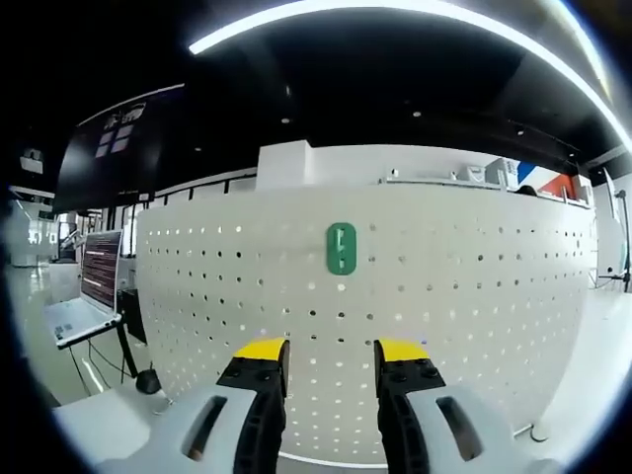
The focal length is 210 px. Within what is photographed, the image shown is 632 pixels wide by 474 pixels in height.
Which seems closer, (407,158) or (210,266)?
(210,266)

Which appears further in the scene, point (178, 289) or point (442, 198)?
point (178, 289)

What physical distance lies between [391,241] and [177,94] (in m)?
2.840

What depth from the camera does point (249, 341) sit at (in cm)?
19.1

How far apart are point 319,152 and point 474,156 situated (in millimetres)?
2361

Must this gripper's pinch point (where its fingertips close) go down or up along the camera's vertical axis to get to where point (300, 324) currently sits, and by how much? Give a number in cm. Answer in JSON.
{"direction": "down", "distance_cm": 2.0}

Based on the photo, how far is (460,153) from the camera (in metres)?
2.420

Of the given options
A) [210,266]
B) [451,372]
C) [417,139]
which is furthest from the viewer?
[417,139]

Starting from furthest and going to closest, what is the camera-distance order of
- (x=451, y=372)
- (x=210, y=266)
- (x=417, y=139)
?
1. (x=417, y=139)
2. (x=210, y=266)
3. (x=451, y=372)

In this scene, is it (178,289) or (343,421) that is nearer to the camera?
(343,421)

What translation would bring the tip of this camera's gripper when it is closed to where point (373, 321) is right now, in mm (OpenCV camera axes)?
(29, 13, 41)

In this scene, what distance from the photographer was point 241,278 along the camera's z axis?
0.193m

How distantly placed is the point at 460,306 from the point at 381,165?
2766mm

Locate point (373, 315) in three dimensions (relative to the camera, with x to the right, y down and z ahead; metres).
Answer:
(0.040, 0.062, 0.169)

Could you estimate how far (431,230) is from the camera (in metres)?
0.162

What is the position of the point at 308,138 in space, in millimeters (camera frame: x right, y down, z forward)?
(-266, -1467, 2679)

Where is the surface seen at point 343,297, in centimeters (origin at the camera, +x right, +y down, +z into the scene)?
(1.3, 4.7, 17.4)

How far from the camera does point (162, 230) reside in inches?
8.79

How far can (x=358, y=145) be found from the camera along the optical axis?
8.867 feet

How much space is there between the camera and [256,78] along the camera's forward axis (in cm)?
159.2

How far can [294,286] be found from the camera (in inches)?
7.18

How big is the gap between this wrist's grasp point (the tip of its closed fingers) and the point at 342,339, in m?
0.056

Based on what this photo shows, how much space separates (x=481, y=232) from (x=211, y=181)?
4.546 m

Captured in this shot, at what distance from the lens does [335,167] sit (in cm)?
272.8

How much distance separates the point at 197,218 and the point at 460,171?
2860 mm

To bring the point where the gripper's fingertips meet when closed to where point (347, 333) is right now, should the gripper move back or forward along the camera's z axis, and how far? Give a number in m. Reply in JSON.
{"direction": "forward", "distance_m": 0.045}

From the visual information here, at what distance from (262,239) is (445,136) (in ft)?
10.216
